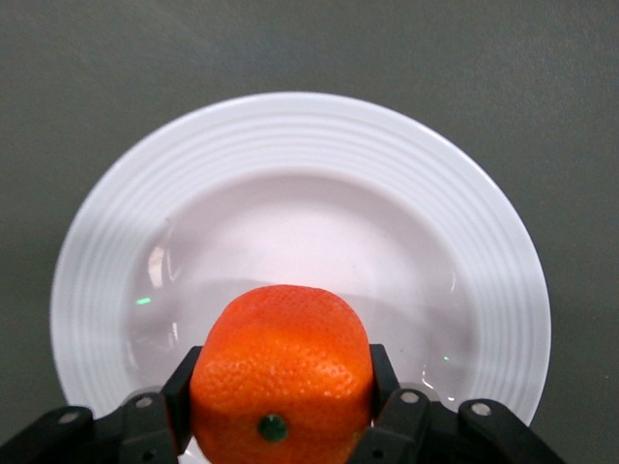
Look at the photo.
Report the point-to-point distance between pixel column 394, row 38 and pixel column 190, row 129. In centimeters, please.
10.1

How much distance separates the camera from pixel column 343, row 256 (centimeters)?
18.2

Compare the depth of pixel column 492, row 39 and pixel column 59, row 238; which is closer to the camera?
pixel column 492, row 39

Between pixel column 99, row 59 and pixel column 360, row 140, which is further from where the shot was taken?
pixel column 99, row 59

i need the depth for pixel column 190, row 129
In centimeters, please.
15.2

Say how far pixel column 99, row 59 is from pixel column 343, row 256. In centimeters, please.
15.2

